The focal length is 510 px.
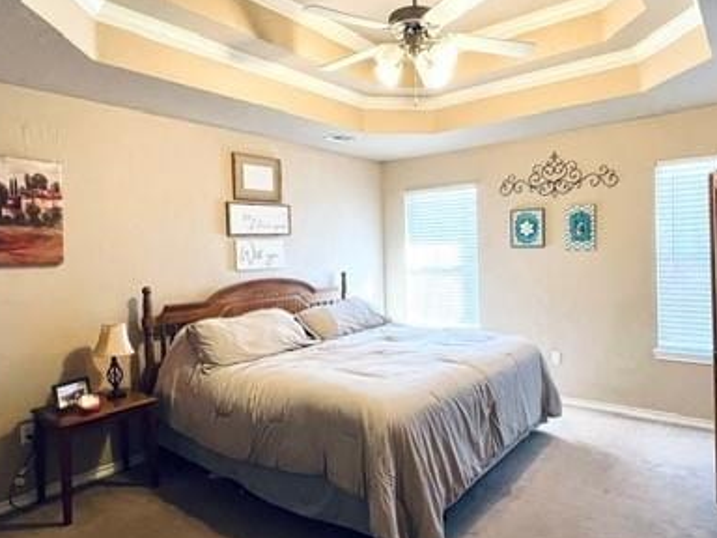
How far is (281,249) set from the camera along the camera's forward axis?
181 inches

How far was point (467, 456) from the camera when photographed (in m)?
2.65

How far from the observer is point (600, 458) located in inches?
130

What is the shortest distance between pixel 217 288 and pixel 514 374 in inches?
93.4

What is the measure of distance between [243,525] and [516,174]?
143 inches

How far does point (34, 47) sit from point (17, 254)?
3.88 feet

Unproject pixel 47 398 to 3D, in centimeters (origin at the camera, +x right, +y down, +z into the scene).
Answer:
(-187, 79, 325)

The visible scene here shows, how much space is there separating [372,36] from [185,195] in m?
1.81

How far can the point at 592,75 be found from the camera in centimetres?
353

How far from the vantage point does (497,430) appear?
296 cm

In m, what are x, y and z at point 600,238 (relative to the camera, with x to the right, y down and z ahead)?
(2.09, -0.27, 4.20)

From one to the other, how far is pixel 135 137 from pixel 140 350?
1487 mm

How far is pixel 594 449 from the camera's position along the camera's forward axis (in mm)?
3457

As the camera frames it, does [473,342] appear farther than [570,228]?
No

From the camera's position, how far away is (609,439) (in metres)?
3.60

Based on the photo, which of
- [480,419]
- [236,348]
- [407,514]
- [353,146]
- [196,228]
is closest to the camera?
[407,514]

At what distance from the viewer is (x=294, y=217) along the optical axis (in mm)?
4725

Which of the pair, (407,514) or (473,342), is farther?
(473,342)

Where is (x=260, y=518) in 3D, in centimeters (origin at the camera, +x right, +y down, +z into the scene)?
(-52, 136, 284)

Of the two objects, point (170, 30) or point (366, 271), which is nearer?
point (170, 30)

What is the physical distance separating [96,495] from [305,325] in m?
1.71

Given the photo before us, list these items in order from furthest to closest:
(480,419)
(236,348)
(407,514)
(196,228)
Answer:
(196,228)
(236,348)
(480,419)
(407,514)

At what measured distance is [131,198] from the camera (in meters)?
3.65
